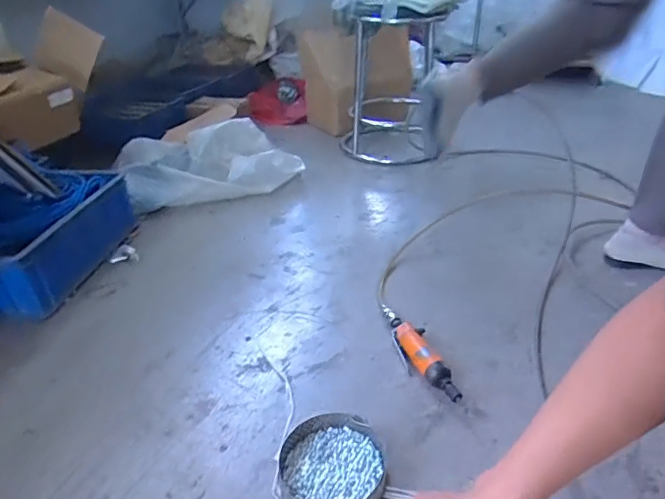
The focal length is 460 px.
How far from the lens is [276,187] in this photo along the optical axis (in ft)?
4.54

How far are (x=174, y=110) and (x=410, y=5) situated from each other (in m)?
1.07

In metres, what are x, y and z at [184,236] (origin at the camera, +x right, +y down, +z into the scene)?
(-0.374, -0.033, 1.183)

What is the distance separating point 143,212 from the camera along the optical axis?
4.157 ft

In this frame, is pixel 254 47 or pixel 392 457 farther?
pixel 254 47

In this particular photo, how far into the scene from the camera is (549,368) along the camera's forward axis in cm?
79.2

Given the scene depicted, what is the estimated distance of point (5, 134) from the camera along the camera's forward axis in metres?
1.29

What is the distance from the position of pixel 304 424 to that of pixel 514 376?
35.9cm

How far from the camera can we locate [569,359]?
2.620ft

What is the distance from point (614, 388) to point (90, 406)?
0.73 m

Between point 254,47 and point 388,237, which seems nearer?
point 388,237

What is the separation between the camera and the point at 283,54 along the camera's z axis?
2.46 metres

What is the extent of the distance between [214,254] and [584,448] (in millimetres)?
885

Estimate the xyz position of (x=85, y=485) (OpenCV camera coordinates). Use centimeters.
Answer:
(-33.1, 31.7, 63.0)

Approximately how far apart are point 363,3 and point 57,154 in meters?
1.02

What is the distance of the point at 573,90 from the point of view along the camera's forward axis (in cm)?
133.4

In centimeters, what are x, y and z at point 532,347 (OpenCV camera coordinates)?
(35.5, 17.4, 81.5)

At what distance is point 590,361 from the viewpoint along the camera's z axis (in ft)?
1.24

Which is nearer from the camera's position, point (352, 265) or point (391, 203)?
point (352, 265)

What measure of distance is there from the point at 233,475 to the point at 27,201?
81.1cm

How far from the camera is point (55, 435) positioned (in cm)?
69.6

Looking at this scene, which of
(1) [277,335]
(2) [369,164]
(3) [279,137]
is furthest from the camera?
(3) [279,137]

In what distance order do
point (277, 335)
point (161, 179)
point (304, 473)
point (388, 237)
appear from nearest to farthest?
point (304, 473) < point (277, 335) < point (388, 237) < point (161, 179)
